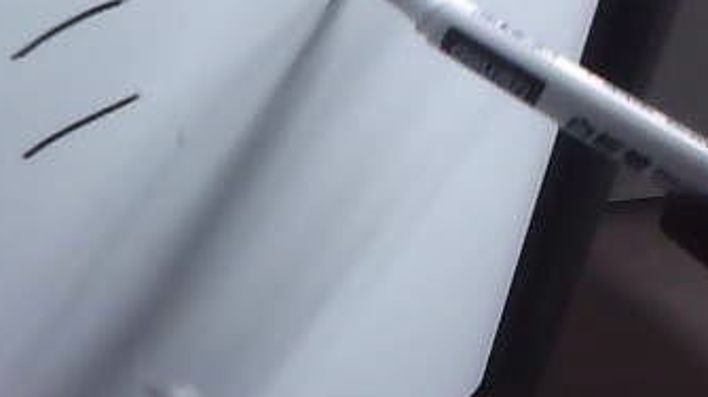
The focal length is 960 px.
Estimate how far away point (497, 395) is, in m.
0.54
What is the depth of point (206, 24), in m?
0.23
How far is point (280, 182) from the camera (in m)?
0.29
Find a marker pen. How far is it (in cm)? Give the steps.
Location: (584, 104)
Opposite edges: (564, 131), (596, 76)
Size in the image = sqrt((596 - 564)^2 + (131 - 76)^2) = 64 px
True size ≈ 1.5 cm
Distance = focal length * true size / size in the image = 960 * 1.5 / 64 = 22.5 cm
